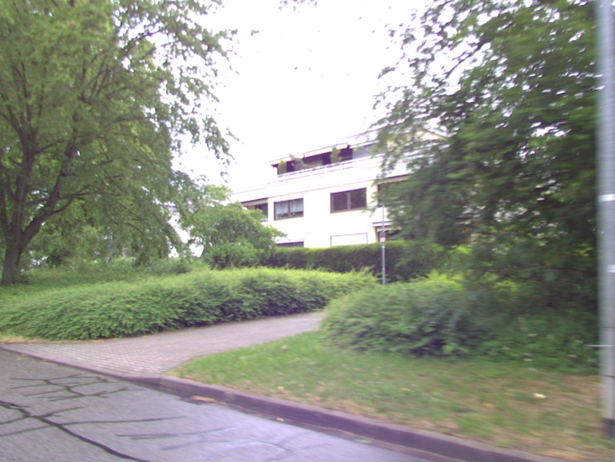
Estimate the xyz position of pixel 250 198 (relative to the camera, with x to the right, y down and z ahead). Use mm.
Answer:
(-4239, -2322, 39897)

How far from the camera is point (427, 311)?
8013mm

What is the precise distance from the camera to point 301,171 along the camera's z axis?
37.7 metres

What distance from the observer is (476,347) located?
23.9ft

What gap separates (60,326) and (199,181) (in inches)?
296

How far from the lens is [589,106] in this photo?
5291 millimetres

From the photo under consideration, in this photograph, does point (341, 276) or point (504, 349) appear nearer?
point (504, 349)

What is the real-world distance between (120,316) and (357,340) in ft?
20.8

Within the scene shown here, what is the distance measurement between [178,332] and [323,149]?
25.9 metres

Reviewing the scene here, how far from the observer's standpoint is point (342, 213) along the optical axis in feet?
111

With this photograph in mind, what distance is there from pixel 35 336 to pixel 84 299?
1435 mm

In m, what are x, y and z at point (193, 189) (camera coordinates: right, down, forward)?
(-3.86, -1.36, 18.19)

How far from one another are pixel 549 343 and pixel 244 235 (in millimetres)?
17832

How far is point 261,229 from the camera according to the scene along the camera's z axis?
80.3 feet

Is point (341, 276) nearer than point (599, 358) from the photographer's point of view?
No

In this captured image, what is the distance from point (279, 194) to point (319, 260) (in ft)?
45.6

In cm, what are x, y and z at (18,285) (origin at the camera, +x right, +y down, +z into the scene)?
(-970, 175, 1772)

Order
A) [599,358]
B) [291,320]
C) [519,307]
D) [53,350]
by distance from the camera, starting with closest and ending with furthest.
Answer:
1. [599,358]
2. [519,307]
3. [53,350]
4. [291,320]

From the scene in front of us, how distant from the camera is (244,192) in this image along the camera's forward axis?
4036 cm

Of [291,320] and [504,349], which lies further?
[291,320]

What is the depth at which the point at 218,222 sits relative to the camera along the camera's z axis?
2293 centimetres

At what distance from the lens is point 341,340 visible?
9.13 metres

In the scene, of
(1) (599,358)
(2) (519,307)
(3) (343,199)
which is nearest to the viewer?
(1) (599,358)
